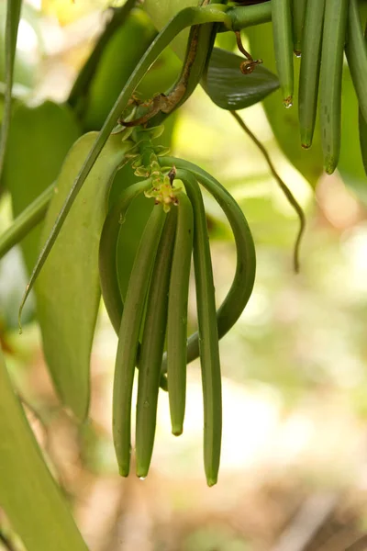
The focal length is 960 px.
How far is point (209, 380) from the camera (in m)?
0.479
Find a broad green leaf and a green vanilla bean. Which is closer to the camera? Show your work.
Broad green leaf: at (74, 273), depth ≈ 54.2 cm
Green vanilla bean: at (206, 332), depth ≈ 47.8 cm
Comparison: 47.8 < 54.2
Closer to the camera: green vanilla bean
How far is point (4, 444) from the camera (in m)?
0.501
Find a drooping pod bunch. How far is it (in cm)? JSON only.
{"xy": [168, 302], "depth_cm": 49.0}
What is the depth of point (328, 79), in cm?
45.1
